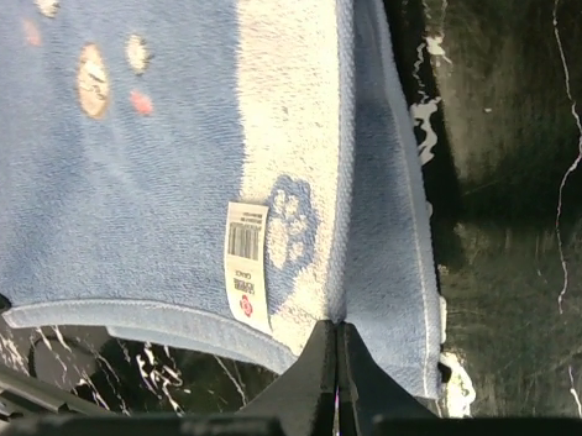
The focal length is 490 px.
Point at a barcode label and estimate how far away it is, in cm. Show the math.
Location: (242, 236)
Edges: (243, 257), (244, 223)
Span in pixels = √((244 − 243)² + (257 − 223)²) = 34 px
True span ≈ 1.4 cm
Depth = focal length × true span ÷ span in pixels = 490 × 1.4 ÷ 34 = 20.2 cm
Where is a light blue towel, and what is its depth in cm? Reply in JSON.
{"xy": [103, 187], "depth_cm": 23.2}
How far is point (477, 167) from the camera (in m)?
0.152
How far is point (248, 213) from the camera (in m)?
0.192
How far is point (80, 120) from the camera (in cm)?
22.4
